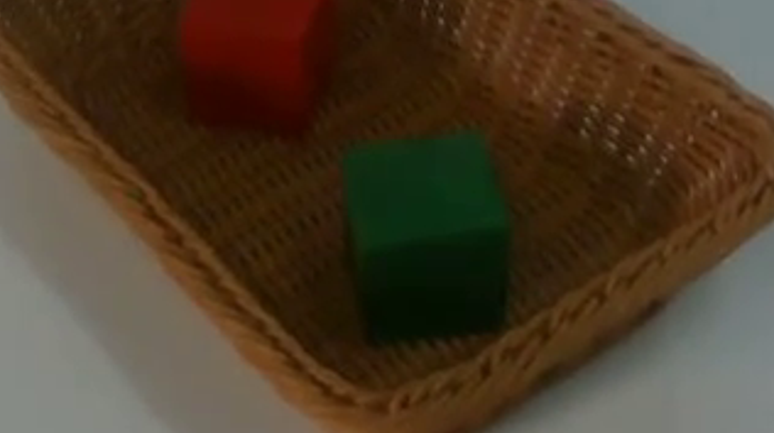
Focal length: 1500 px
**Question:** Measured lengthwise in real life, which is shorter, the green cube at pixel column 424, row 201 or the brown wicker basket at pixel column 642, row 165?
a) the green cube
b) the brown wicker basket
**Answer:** a

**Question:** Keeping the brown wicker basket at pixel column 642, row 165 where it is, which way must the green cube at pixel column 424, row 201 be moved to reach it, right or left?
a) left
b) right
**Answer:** b

